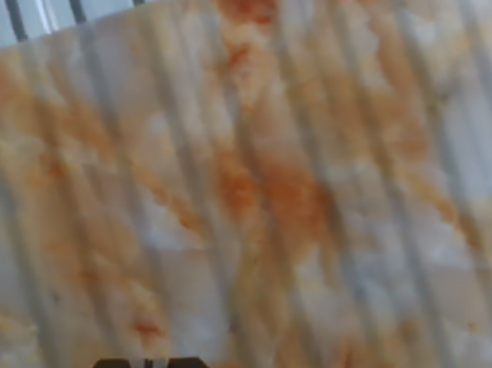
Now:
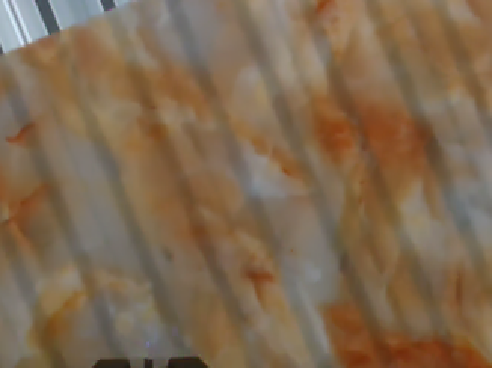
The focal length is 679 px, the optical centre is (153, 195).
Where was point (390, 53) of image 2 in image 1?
[300, 114]
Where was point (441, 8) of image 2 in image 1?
[356, 74]
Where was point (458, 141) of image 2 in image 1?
[360, 209]
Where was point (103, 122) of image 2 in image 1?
[3, 156]
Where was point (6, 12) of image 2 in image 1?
out of view
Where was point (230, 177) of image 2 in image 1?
[126, 224]
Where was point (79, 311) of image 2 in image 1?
out of view
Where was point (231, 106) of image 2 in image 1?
[135, 152]
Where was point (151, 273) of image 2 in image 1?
[37, 314]
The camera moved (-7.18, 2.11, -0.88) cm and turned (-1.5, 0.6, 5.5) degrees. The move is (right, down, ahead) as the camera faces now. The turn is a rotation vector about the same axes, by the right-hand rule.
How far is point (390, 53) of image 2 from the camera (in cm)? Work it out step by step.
In image 1: (300, 114)
Lens distortion: small
Without the rotation = (300, 114) rotated by (1.5, -0.6, -5.5) degrees = (284, 83)
Shift in x = 284 - 390 = -106 px
Pixels from centre = 284 - 153 = 131 px
Depth = (focal length * move right - pixels from centre * move ahead) / shift = (679 * (-7.18) - 131 * (-0.88)) / (-106) = (-4875.22 - (-115.28)) / (-106) = -4759.94 / (-106) = 44.9 cm
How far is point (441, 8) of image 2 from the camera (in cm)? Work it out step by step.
In image 1: (356, 74)
Lens distortion: small
Without the rotation = (356, 74) rotated by (1.5, -0.6, -5.5) degrees = (336, 37)
Shift in x = 336 - 441 = -105 px
Pixels from centre = 336 - 153 = 183 px
Depth = (focal length * move right - pixels from centre * move ahead) / shift = (679 * (-7.18) - 183 * (-0.88)) / (-105) = (-4875.22 - (-161.04)) / (-105) = -4714.18 / (-105) = 44.9 cm
